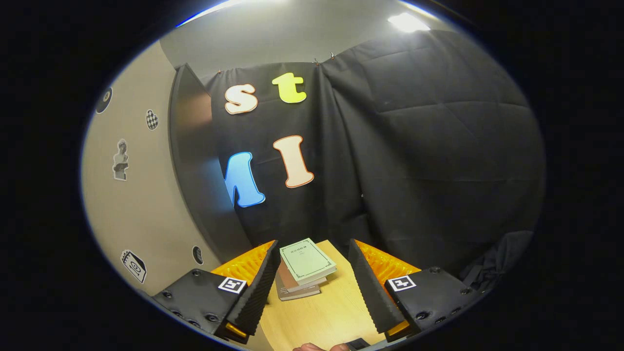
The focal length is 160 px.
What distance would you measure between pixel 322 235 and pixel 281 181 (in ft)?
1.51

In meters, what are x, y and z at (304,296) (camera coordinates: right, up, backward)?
(-0.035, -0.530, -0.454)

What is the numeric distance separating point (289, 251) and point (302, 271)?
0.16 m

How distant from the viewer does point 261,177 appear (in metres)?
0.77

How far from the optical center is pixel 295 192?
84.9cm

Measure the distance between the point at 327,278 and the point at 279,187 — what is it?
56.9 centimetres

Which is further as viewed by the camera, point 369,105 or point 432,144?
point 369,105

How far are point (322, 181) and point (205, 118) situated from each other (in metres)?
0.70

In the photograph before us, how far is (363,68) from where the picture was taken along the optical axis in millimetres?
640

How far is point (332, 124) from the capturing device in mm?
848

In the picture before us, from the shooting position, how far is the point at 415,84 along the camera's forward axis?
47.4cm

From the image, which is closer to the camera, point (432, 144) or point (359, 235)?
point (432, 144)

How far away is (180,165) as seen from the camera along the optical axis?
0.23 metres

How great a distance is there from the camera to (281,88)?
80.3 centimetres

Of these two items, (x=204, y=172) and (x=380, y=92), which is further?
(x=380, y=92)

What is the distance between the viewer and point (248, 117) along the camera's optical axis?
729mm

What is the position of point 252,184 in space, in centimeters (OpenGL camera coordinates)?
(-30.8, -2.7, -74.7)
